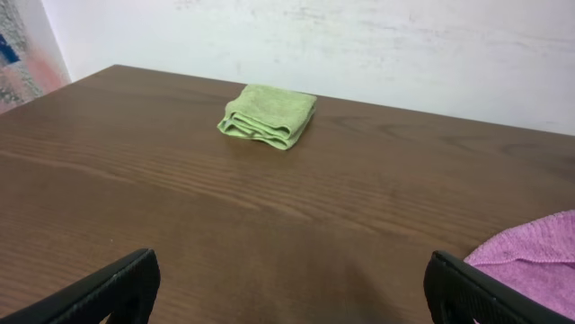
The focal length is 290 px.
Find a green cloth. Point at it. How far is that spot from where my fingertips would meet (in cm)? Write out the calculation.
Where the fingertips would meet: pixel (287, 266), depth ≈ 9.5 cm
Green cloth: pixel (270, 112), depth ≈ 46.9 cm
Ahead = object depth - fingertip depth = 46.9 - 9.5 = 37.4 cm
Right of the fingertips ≈ -3.0 cm
Down from the fingertips ≈ -11.5 cm
Straight-line distance = √(ahead² + right² + down²) = √(37.4² + (-3.0)² + (-11.5)²) = 39.2 cm
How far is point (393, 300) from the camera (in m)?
0.258
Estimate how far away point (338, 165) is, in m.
0.417
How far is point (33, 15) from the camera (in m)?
0.663
